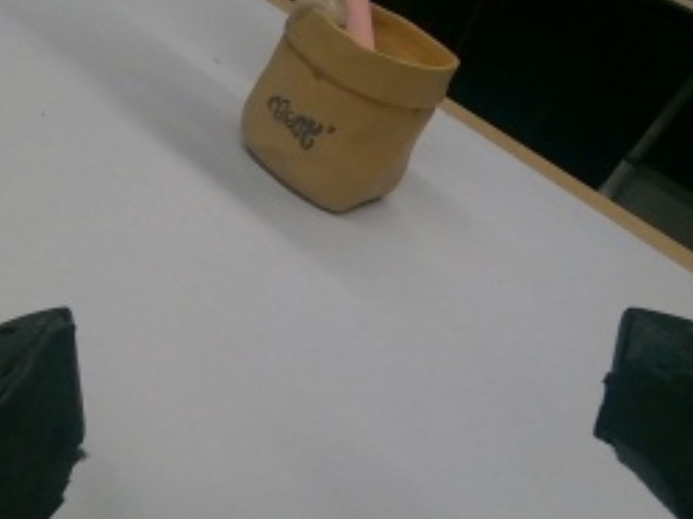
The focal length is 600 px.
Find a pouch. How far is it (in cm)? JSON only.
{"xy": [345, 98], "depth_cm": 25.5}
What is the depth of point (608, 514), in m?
0.199
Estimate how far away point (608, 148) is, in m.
1.541
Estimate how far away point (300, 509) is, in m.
0.165
